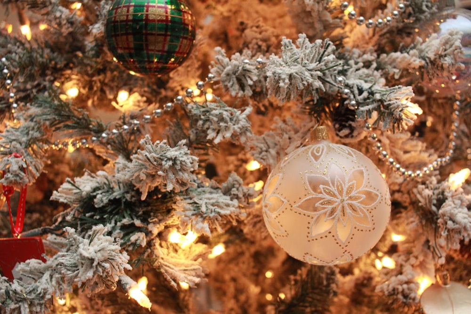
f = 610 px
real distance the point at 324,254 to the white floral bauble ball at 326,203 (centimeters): 3
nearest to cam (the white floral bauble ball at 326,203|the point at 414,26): white floral bauble ball at 326,203
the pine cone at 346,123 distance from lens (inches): 17
